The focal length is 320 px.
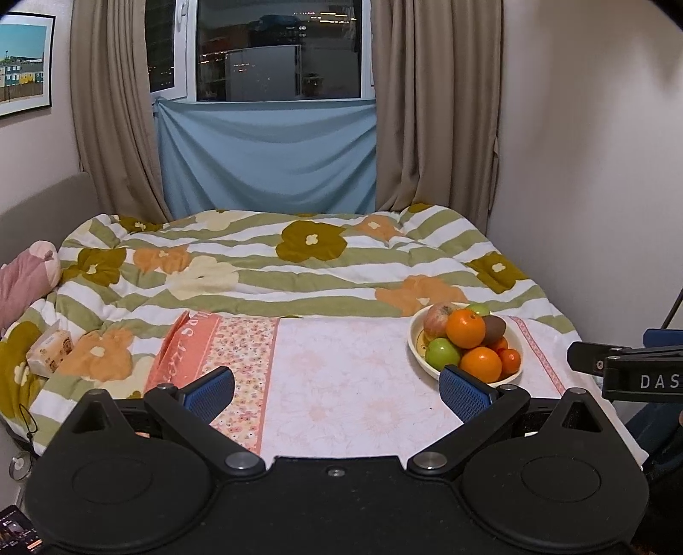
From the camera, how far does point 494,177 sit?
4.633 ft

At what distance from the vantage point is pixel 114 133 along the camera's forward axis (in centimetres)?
113.8

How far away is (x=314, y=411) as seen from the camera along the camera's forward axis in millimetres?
398

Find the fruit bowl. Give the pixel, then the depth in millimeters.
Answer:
(413, 340), 480 millimeters

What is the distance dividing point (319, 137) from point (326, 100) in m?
0.20

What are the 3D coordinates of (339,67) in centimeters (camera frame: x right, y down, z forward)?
(1.4, -116.9, 131.5)

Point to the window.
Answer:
(278, 51)

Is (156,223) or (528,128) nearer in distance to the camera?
(528,128)

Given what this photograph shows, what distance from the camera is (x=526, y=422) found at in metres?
0.09

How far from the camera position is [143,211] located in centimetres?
141.7

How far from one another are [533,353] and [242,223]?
3.831 ft

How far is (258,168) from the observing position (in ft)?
5.00

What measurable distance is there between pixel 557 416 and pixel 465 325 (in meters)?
0.36

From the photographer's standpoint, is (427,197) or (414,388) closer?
(414,388)

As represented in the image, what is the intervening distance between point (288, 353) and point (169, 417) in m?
0.41

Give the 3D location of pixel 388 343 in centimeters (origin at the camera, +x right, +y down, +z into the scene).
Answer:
(8.3, 7.4, 51.0)

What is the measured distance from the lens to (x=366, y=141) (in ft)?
4.93

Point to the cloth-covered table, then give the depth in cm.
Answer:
(341, 384), 43.9 cm

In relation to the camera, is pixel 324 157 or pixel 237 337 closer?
pixel 237 337

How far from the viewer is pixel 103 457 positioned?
50 mm
